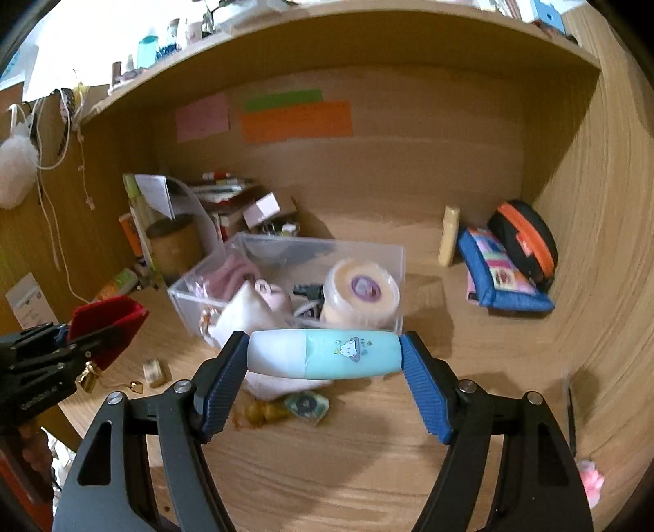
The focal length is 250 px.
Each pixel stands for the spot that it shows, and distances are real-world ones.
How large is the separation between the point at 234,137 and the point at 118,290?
1.231ft

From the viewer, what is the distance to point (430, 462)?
0.15m

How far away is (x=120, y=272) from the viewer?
0.40 meters

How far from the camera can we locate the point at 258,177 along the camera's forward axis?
1.510ft

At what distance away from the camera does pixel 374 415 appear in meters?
0.20

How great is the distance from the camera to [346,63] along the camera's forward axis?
0.984 ft

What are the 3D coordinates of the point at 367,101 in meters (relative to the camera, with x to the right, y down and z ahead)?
(0.073, -0.281, 0.341)

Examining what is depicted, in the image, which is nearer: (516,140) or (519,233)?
(519,233)

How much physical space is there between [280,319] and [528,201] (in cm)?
43.5

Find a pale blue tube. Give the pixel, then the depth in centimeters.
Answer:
(325,358), 10.6 centimeters

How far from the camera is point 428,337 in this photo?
0.28 m

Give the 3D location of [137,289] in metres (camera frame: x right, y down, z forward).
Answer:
(-0.368, 0.034, 0.402)

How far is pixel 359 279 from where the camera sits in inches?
8.74

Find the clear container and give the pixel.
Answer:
[392,261]

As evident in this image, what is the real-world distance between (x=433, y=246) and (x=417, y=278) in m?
0.10

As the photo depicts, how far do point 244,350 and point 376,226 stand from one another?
0.39 metres

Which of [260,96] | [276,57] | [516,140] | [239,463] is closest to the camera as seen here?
[239,463]

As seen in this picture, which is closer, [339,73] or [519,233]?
[519,233]

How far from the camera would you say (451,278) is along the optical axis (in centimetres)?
37.5
